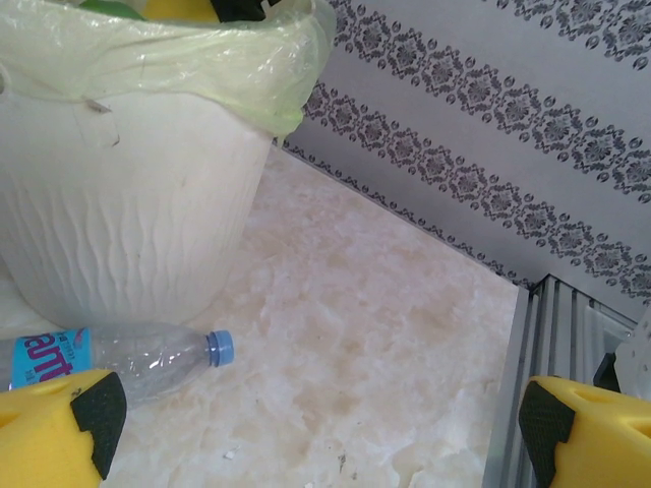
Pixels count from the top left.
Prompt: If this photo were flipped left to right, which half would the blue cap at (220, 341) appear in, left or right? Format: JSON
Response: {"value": "right"}

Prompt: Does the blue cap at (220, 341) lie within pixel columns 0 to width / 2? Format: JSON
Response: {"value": "yes"}

